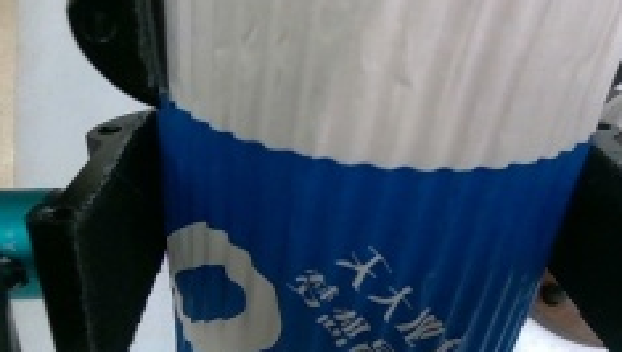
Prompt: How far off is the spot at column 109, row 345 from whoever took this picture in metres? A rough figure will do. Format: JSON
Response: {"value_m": 0.07}

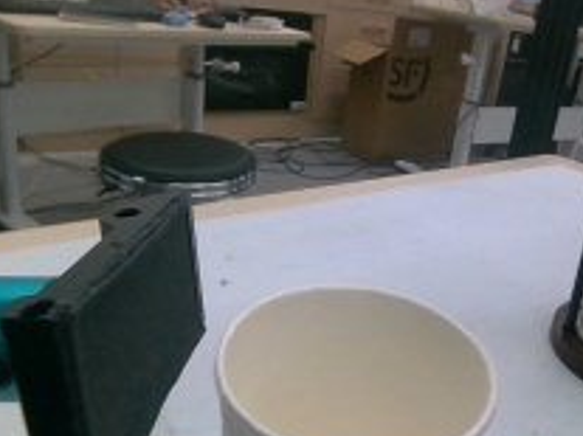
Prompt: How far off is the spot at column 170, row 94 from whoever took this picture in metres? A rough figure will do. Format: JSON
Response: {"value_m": 2.11}

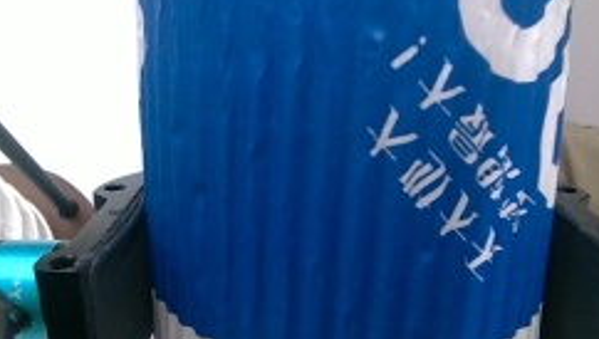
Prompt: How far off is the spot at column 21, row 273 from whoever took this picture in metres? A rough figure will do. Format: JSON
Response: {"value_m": 0.08}

